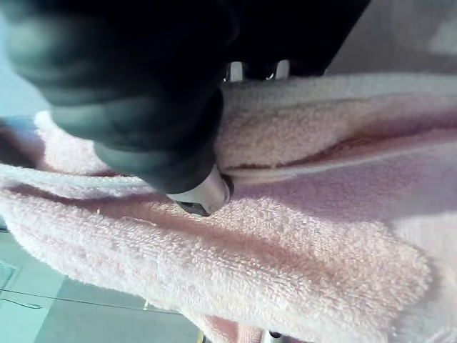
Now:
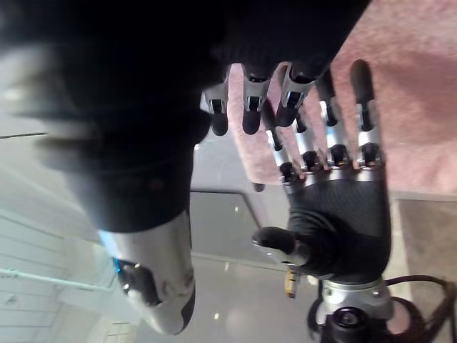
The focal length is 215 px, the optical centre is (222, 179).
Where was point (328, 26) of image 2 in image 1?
on the gripper
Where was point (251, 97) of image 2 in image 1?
moved
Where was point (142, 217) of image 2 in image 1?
on the gripper
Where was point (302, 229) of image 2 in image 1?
out of view
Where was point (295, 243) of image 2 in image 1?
out of view
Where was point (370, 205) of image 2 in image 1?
out of view
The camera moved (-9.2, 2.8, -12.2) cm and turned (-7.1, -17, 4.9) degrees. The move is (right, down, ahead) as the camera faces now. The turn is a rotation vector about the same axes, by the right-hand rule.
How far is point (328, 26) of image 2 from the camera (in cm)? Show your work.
Same point in image 1: it moves with the camera, so can't triangulate
Depth ≈ 6.6 cm
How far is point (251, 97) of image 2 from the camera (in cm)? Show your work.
Same point in image 1: it moved, so can't triangulate
Depth ≈ 14.5 cm
